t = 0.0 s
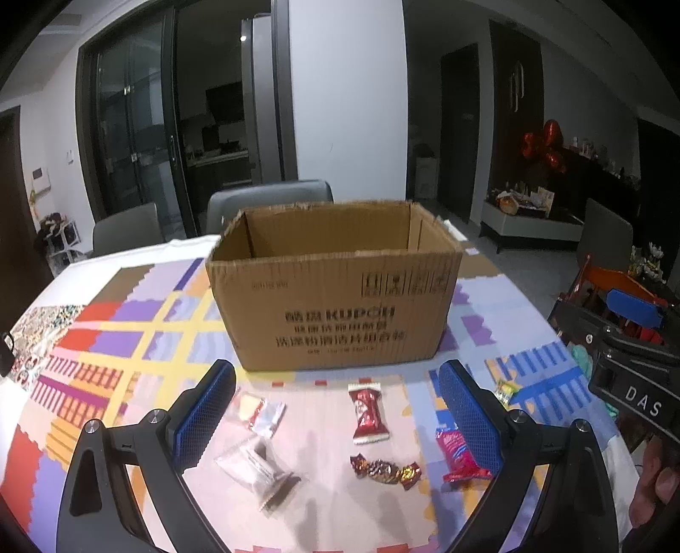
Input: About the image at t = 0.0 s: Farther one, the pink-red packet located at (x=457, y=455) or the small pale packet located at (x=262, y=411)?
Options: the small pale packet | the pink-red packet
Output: the small pale packet
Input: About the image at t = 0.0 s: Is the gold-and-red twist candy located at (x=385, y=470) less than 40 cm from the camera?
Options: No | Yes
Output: Yes
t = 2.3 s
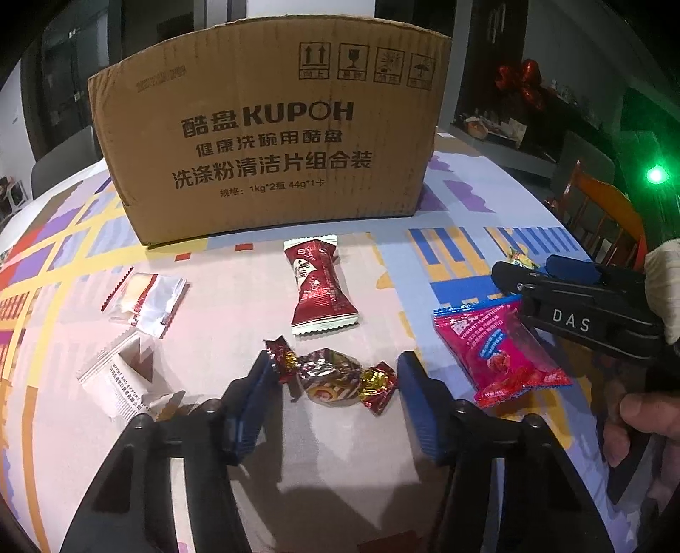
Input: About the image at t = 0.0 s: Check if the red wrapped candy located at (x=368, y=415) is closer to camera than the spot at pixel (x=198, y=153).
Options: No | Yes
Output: Yes
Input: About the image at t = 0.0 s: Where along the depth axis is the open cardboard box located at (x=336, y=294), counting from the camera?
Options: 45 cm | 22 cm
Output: 22 cm
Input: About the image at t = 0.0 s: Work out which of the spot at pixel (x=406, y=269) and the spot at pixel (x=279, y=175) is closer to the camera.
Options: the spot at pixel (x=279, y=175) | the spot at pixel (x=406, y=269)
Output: the spot at pixel (x=406, y=269)
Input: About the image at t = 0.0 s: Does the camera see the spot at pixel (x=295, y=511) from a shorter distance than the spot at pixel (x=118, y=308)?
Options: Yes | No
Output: Yes
